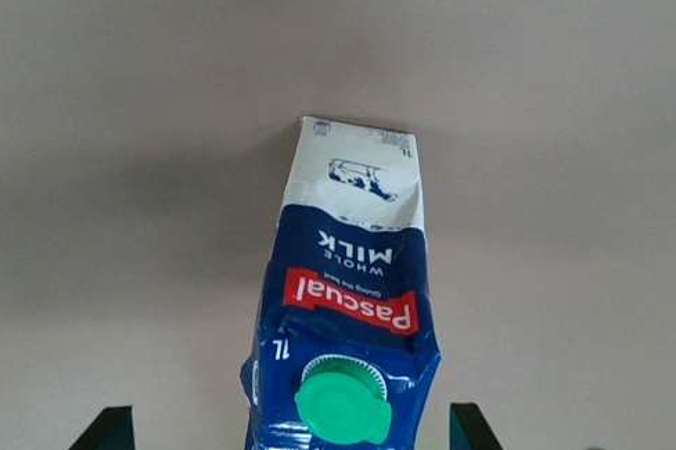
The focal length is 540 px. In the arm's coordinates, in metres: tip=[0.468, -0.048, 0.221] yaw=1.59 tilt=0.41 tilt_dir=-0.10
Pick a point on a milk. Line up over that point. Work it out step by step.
Milk: at (347, 327)
Spot straight below the gripper: (302, 323)
Gap right in the picture ~ 0.017 m
Gap up in the picture ~ -0.004 m
Picture right, in the arm's axes = (cos(yaw), sin(yaw)) = (cos(1.59), sin(1.59)) = (-0.019, 1.000)
Picture up, in the arm's axes = (-sin(yaw), cos(yaw)) = (-1.000, -0.019)
Move = gap right * picture right + gap up * picture up = 0.017 * (-0.019, 1.000) + (-0.004) * (-1.000, -0.019) = (0.004, 0.017) m
Target = tip + move = (0.468, -0.048) + (0.004, 0.017) = (0.472, -0.031) m
Distance to move = sqrt(0.004**2 + 0.017**2) = 0.017 m
Lined up before the move (within 0.02 m)? 0.017 < 0.02, so yes
